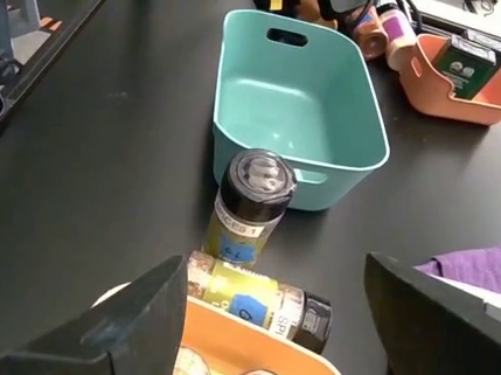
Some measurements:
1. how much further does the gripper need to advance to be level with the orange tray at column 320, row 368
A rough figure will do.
About 8 cm along the axis.
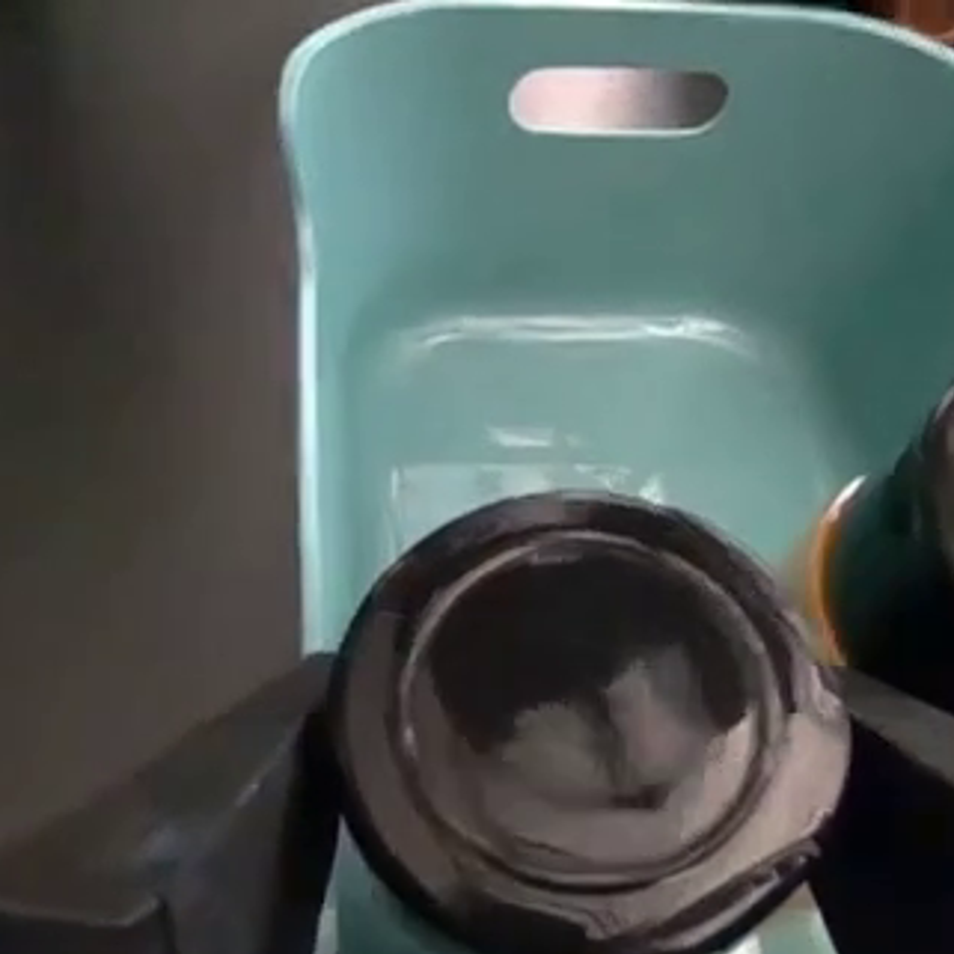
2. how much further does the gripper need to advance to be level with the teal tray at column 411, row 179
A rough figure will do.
About 13 cm along the axis.
